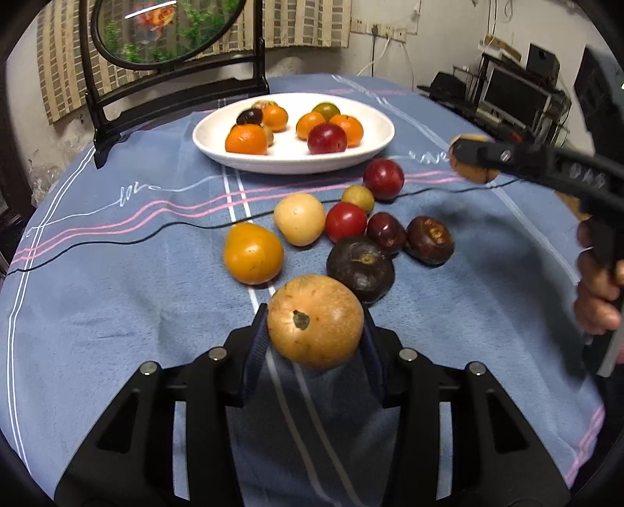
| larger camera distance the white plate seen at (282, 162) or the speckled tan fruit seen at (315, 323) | The white plate |
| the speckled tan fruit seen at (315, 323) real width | 4.2cm |
